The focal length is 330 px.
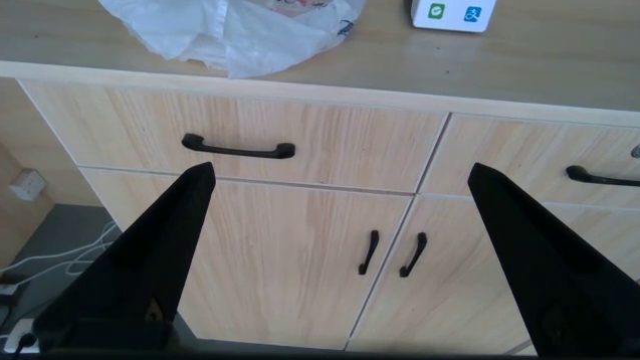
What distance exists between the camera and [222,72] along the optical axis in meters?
0.329

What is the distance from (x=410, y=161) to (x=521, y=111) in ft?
0.402

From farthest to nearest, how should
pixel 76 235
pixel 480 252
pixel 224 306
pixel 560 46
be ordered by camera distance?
pixel 76 235 > pixel 224 306 > pixel 480 252 > pixel 560 46

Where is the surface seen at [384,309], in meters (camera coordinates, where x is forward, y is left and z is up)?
(0.724, -0.140, -0.282)

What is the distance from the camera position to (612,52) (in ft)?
1.411

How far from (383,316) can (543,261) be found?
28.75 inches

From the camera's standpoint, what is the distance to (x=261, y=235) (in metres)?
0.532

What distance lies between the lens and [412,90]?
0.332m

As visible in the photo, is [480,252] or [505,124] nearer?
[505,124]

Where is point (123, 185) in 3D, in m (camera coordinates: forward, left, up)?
(0.460, 0.271, -0.008)

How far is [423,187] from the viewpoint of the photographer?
16.81 inches

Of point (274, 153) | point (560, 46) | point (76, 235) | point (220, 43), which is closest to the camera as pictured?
point (220, 43)

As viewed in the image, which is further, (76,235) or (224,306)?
(76,235)

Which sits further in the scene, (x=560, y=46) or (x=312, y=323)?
(x=312, y=323)

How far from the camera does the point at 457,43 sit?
0.414 metres

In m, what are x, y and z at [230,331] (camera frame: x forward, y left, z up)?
(0.891, 0.240, -0.407)

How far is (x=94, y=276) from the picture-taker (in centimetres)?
7.2

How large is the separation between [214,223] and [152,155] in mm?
148

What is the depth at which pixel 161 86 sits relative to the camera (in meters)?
0.337

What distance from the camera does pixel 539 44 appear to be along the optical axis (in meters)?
0.430

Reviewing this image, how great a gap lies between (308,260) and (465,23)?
42.4 cm

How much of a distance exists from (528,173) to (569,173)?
4.3 cm

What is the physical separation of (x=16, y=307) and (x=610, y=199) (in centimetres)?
157.1
